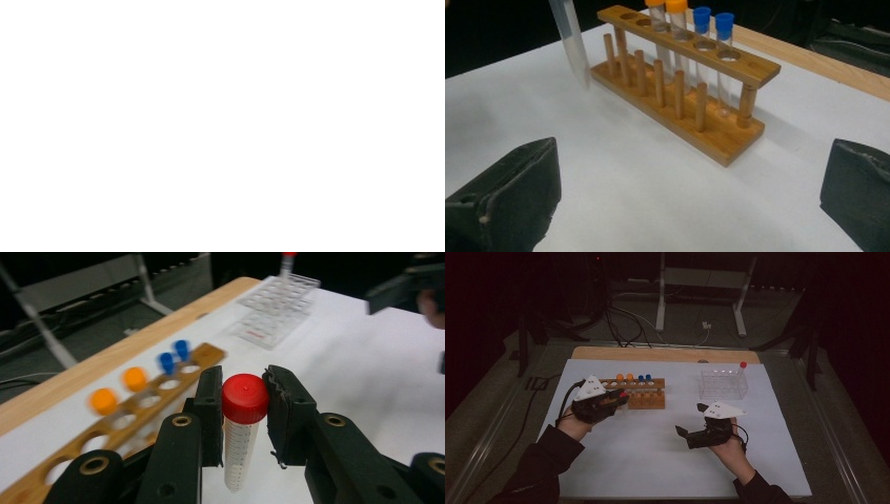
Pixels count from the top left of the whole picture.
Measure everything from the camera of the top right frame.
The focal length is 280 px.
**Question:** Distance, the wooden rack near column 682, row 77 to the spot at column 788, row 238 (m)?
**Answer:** 0.168

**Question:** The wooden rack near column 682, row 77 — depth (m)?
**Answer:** 0.272

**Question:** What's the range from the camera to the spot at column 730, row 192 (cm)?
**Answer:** 25.4

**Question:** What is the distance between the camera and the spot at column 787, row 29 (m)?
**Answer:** 1.514

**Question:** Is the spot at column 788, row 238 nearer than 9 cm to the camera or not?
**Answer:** No

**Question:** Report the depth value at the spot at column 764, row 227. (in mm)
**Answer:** 228

